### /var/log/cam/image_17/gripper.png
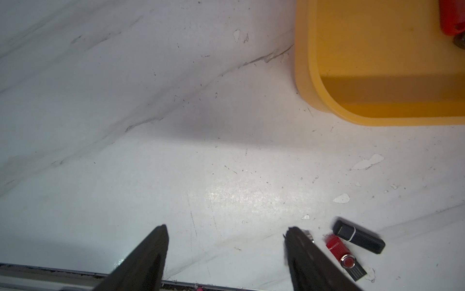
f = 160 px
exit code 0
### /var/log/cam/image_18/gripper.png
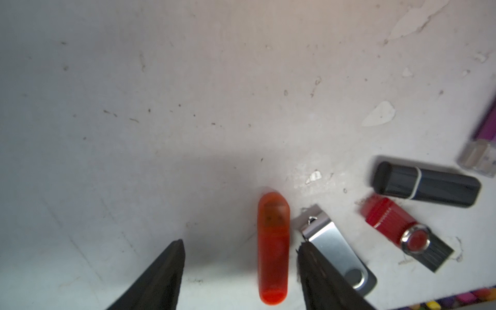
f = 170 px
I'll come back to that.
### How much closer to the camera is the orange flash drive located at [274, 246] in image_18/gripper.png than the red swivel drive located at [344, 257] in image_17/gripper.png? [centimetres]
9.7 cm

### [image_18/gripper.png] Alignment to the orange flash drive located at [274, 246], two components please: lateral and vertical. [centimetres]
right: 1.5 cm, then up: 0.6 cm

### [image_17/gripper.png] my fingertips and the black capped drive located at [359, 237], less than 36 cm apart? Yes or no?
yes

